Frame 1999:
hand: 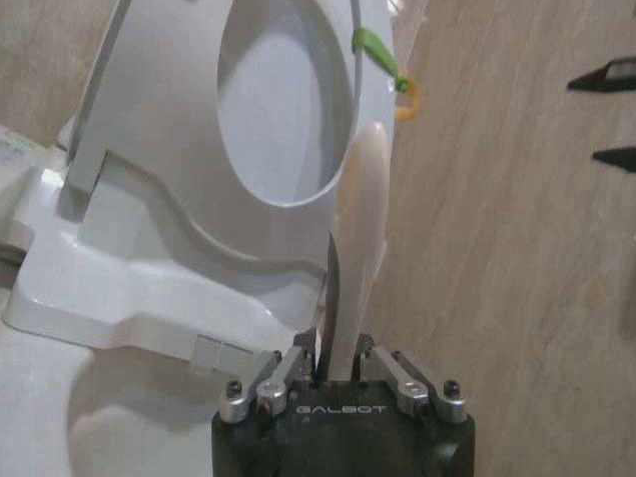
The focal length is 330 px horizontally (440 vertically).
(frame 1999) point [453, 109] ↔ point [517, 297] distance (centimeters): 42.1
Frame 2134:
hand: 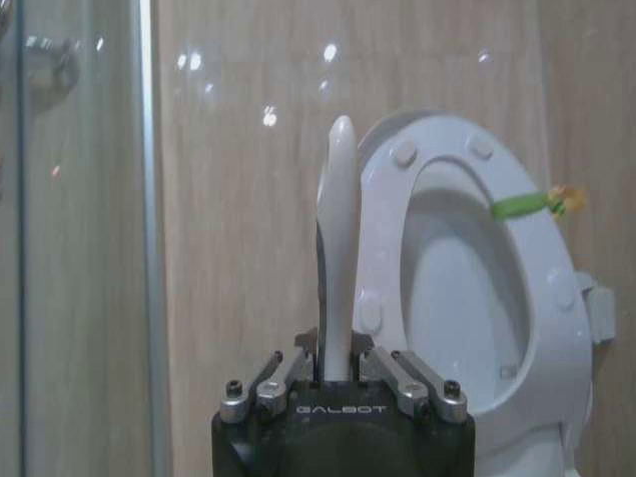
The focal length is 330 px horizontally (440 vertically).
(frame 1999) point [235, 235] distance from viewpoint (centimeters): 44.3
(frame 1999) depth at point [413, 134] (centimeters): 95.4
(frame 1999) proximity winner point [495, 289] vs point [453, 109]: point [495, 289]
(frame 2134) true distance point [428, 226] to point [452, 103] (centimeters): 47.4
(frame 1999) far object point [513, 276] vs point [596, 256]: point [513, 276]
